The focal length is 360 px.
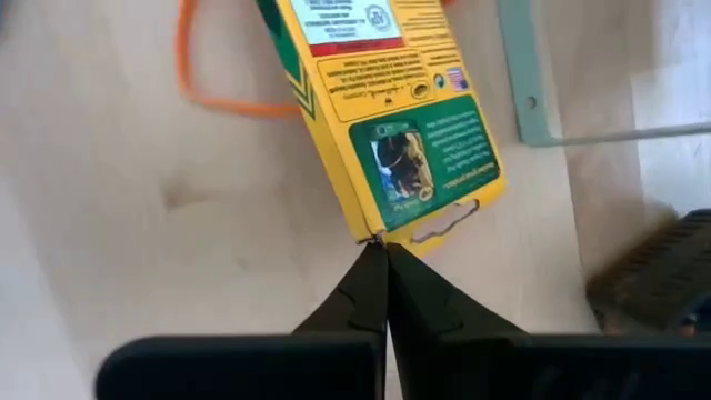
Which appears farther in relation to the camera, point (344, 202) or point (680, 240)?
point (680, 240)

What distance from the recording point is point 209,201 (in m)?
0.142

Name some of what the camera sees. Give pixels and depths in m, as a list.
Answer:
- table (132, 211): 0.136 m

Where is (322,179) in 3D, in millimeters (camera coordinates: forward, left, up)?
(153, 13, 8)

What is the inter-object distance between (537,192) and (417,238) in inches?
4.00

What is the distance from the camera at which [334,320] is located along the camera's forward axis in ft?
0.203

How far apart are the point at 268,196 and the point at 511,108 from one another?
121 mm

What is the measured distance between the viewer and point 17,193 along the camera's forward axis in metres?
0.126

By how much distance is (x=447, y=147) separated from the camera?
4.78 inches

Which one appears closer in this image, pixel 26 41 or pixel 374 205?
pixel 374 205

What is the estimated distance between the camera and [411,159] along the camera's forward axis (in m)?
0.112

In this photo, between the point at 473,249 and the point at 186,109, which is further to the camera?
the point at 473,249

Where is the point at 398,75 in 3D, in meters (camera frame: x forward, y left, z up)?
(0.116, -0.014, 0.040)

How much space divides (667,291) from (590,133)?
3.21 inches

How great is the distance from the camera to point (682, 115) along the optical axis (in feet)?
0.661

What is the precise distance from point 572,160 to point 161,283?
0.659ft

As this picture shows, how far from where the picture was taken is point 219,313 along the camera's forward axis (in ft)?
0.482

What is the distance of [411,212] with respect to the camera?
0.357 ft
